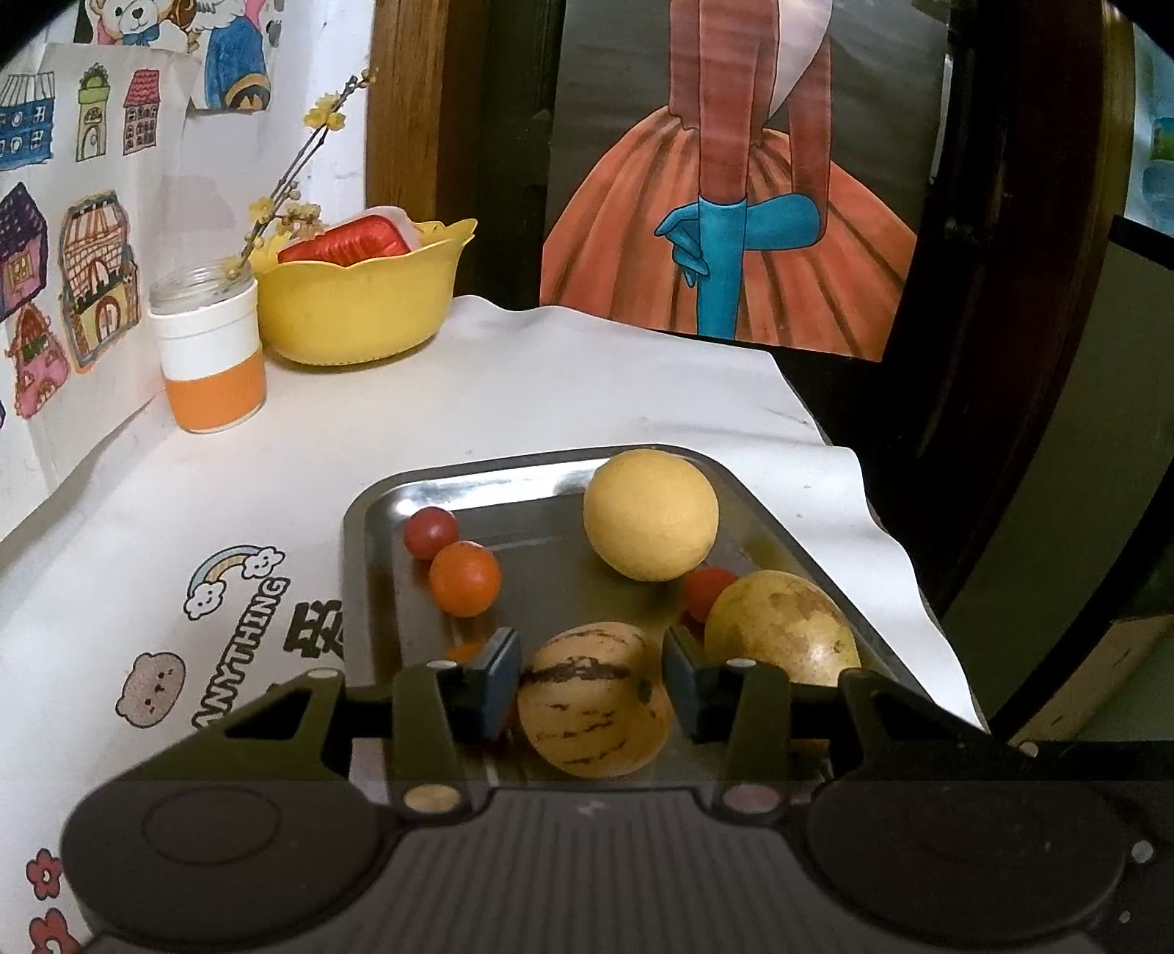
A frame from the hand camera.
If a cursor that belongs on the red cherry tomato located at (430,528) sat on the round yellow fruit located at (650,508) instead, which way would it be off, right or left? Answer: Right
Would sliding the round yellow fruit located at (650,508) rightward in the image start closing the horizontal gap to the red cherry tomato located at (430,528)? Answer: No
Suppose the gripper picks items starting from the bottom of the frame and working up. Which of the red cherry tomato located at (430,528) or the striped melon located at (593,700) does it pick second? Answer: The red cherry tomato
